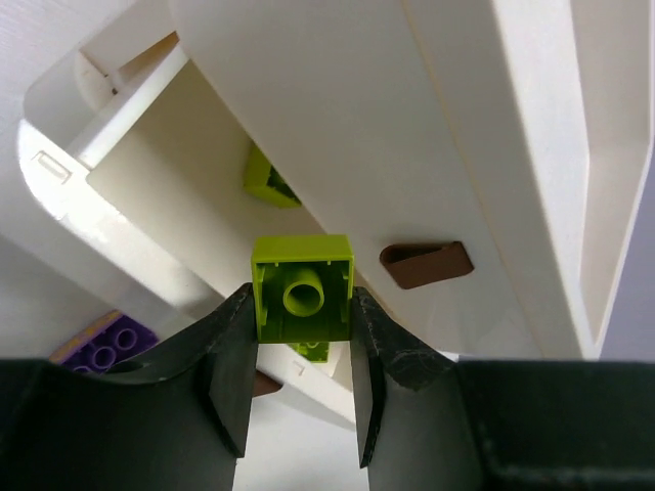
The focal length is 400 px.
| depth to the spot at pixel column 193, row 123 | 8.1 inches |
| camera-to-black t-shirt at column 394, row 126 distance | Not in the image |
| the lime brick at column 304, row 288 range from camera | 5.6 inches |
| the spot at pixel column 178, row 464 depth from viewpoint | 2.7 inches |
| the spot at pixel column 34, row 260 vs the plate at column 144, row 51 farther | Can't see any plate |
